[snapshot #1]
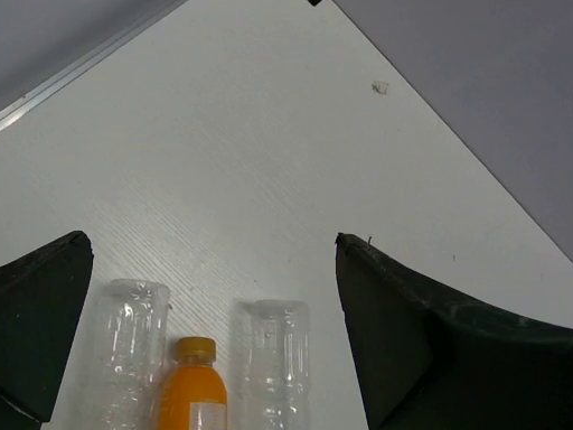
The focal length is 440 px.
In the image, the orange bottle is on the left.
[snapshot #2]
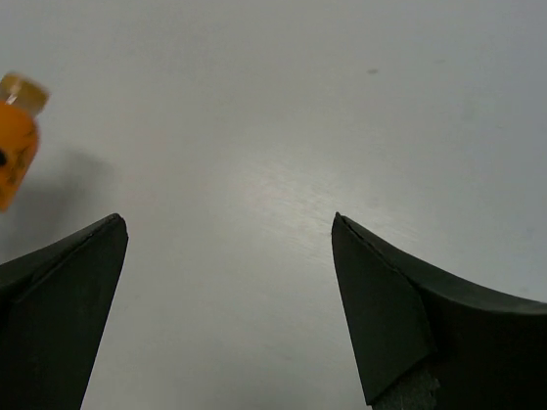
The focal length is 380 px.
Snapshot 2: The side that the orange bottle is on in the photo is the left.
